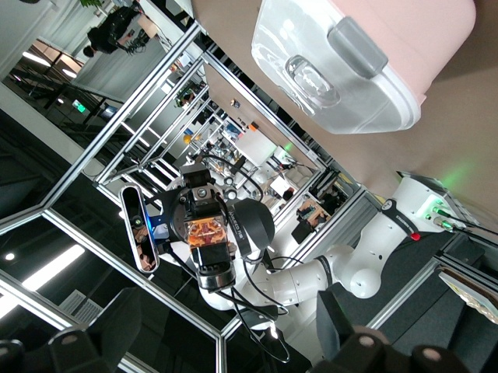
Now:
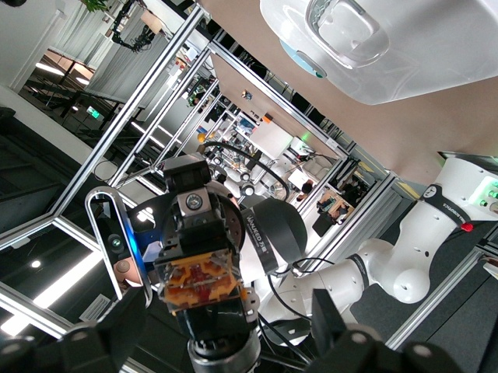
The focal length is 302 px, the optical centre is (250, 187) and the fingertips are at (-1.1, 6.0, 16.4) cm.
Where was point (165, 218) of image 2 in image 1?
[174, 206]
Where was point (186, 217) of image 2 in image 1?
[197, 201]
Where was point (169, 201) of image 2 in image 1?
[175, 195]
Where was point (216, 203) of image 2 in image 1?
[214, 195]
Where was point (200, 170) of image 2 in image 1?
[204, 175]
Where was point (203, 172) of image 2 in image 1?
[206, 176]
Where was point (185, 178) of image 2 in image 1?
[196, 179]
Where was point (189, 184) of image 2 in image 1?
[198, 183]
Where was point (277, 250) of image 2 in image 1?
[251, 238]
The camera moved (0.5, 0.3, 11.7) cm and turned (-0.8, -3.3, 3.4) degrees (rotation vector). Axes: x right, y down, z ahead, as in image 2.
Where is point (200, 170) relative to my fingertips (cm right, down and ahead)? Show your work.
Match in image 1: (204, 175)
Lens distortion: small
With the camera's turn undone = (204, 175) rotated by (0.8, 3.3, -3.4) degrees = (221, 173)
Disparity in x = 221 - 200 = 21 px
Pixels from centre = 221 - 250 = -29 px
Depth = (focal length * move right - pixels from centre * move ahead) / disparity = (302 * 0.5 - (-29) * 11.7) / 21 = (151 - (-339.3)) / 21 = 490.3 / 21 = 23.3 cm
Right of the camera = (x - centre x) * depth / focal length = (200 - 250) * 23.3 / 302 = -3.9 cm
Down from the camera = (y - centre y) * depth / focal length = (170 - 187) * 23.3 / 302 = -1.3 cm
Offset = (right, down, depth) - fingertips = (-3.9, -1.3, 23.3) - (-1.1, 6.0, 16.4) = (-2.8, -7.3, 6.9) cm
Is that point where the fingertips would close? no
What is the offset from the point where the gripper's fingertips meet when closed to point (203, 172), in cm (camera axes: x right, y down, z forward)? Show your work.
Match in image 1: (206, 176)
Lens distortion: small
With the camera's turn undone = (206, 176) rotated by (0.8, 3.3, -3.4) degrees = (223, 174)
Disparity in x = 223 - 203 = 20 px
Pixels from centre = 223 - 250 = -27 px
Depth = (focal length * move right - pixels from centre * move ahead) / disparity = (302 * 0.5 - (-27) * 11.7) / 20 = (151 - (-315.9)) / 20 = 466.9 / 20 = 23.3 cm
Right of the camera = (x - centre x) * depth / focal length = (203 - 250) * 23.3 / 302 = -3.6 cm
Down from the camera = (y - centre y) * depth / focal length = (172 - 187) * 23.3 / 302 = -1.2 cm
Offset = (right, down, depth) - fingertips = (-3.6, -1.2, 23.3) - (-1.1, 6.0, 16.4) = (-2.5, -7.2, 6.9) cm
Is that point where the fingertips would close? no
